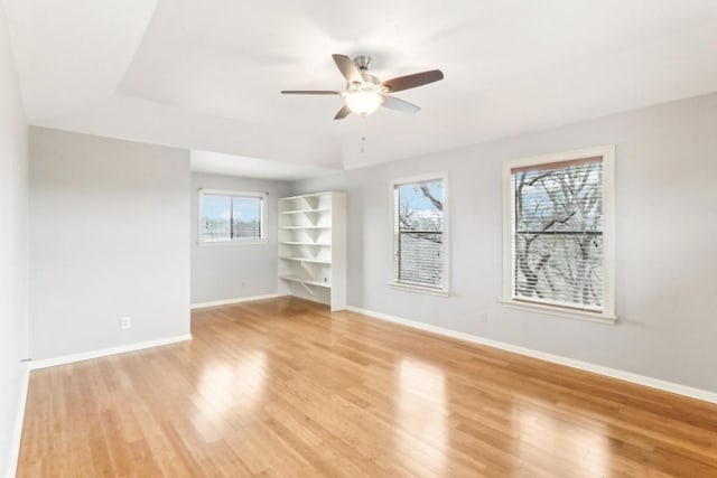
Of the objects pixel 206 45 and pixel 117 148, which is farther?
pixel 117 148

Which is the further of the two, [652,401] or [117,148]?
[117,148]

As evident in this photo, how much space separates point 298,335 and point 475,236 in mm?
2582

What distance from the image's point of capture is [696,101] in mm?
2912

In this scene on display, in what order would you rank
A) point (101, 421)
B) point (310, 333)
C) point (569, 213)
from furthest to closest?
point (310, 333)
point (569, 213)
point (101, 421)

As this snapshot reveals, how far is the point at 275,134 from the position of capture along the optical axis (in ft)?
15.4

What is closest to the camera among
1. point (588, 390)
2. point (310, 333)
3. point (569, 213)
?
point (588, 390)

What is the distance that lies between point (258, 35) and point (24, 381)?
11.3 ft

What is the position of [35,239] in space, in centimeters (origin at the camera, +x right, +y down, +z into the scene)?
(-319, 0, 357)

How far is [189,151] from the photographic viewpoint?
4484 millimetres

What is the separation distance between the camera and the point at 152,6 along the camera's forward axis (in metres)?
1.80

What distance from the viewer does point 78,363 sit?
3732 mm

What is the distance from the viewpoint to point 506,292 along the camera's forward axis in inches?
162

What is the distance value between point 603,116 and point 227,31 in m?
3.31

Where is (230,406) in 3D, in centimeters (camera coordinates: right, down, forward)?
(-100, 131, 281)

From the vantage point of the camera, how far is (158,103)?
3580 millimetres

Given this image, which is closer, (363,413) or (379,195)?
(363,413)

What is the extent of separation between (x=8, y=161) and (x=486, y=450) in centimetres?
319

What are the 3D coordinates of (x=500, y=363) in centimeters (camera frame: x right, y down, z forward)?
(145, 128, 371)

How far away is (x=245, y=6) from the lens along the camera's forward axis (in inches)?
83.2

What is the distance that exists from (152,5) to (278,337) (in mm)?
3739

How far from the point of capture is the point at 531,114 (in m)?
3.61

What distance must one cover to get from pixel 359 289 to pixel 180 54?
4.20 meters
